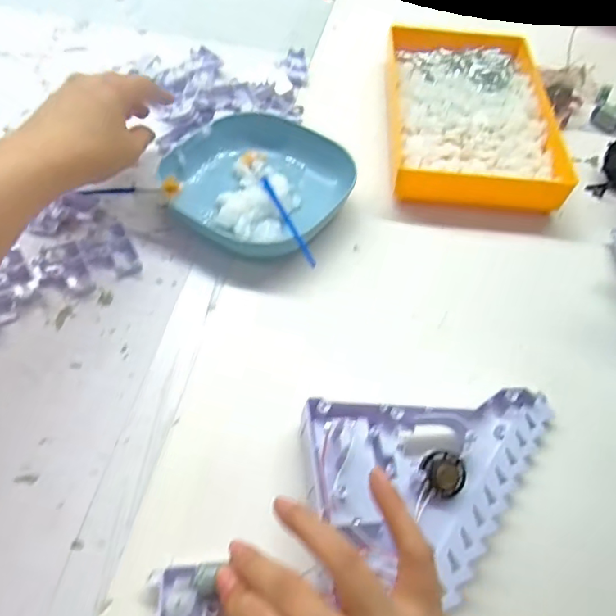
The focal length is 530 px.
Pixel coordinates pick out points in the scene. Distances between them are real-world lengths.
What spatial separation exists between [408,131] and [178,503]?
0.366 m

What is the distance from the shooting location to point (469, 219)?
454 millimetres

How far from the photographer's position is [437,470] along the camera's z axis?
28.9 centimetres

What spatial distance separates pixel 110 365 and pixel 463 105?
15.47 inches

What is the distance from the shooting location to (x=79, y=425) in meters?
0.320

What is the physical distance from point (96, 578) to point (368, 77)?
52.4cm

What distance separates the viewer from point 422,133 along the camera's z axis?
48.0 cm

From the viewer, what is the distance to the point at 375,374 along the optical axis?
35.2 centimetres

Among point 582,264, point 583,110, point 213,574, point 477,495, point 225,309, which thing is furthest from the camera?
point 583,110

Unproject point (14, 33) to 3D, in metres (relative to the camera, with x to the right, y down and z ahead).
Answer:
(-0.322, -0.300, 0.578)

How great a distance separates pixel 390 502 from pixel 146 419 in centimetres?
16.4

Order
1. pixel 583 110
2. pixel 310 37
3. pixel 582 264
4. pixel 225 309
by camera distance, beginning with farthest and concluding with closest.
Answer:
1. pixel 310 37
2. pixel 583 110
3. pixel 582 264
4. pixel 225 309

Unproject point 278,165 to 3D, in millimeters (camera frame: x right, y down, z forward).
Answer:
(-26, -125, 466)

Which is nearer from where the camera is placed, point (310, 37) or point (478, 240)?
point (478, 240)

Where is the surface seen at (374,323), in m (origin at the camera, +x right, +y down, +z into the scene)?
(0.048, 0.011, 0.380)

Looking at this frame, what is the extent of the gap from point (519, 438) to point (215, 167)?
0.322 meters

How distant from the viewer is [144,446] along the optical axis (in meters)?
0.314

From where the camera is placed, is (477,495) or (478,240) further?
(478,240)

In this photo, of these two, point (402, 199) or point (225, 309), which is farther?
point (402, 199)

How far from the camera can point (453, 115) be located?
49.6cm

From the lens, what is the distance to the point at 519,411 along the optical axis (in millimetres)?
334

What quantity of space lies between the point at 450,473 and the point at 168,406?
6.79 inches

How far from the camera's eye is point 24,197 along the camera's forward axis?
0.973 feet
